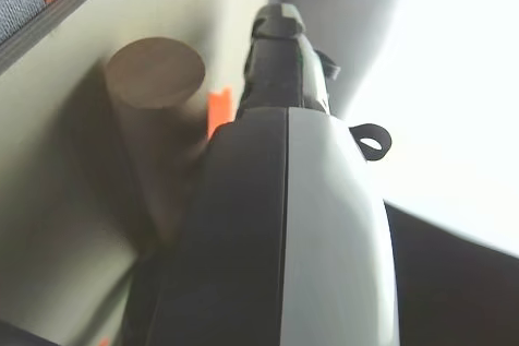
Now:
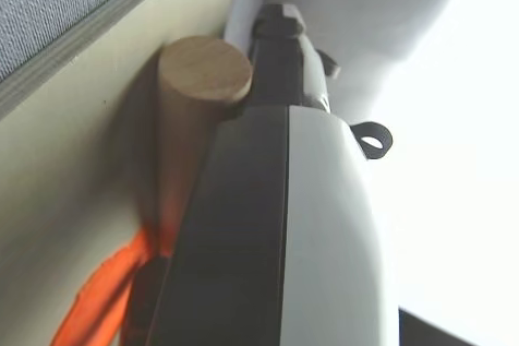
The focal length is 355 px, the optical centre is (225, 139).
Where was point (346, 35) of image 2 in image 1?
out of view
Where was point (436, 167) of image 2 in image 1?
[458, 65]
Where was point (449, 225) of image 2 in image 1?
[478, 127]
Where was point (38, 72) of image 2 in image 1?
out of view
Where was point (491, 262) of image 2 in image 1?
out of view
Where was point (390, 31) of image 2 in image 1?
out of view
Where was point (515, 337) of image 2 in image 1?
out of view
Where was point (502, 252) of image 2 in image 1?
out of view
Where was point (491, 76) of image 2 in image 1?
out of view
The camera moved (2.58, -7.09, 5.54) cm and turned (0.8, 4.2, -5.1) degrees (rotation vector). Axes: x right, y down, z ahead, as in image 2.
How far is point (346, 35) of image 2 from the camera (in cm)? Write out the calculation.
Match in image 1: out of view, so can't triangulate
Depth by eye ≈ 22.9 cm
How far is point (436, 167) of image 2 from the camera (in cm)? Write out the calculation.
Match in image 1: (458, 65)
Lens distortion: too large to triangulate
Depth by eye ≈ 29.7 cm
